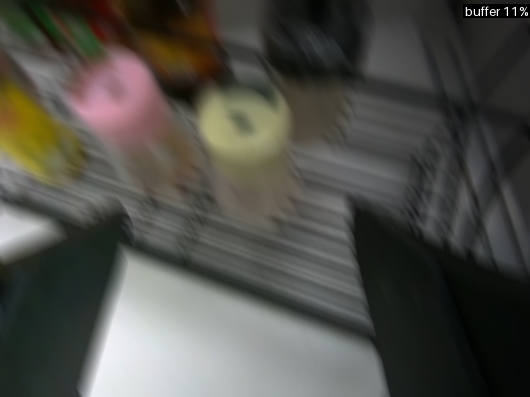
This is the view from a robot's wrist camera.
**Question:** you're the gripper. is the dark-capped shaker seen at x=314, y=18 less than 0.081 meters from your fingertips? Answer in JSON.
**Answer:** {"value": false}

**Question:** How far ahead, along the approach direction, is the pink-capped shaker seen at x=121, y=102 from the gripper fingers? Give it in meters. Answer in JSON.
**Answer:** {"value_m": 0.075}

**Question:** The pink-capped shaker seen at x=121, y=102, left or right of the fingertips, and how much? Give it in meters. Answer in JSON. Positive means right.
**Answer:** {"right_m": -0.063}

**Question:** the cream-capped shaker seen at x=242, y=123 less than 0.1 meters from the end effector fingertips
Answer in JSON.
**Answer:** {"value": true}

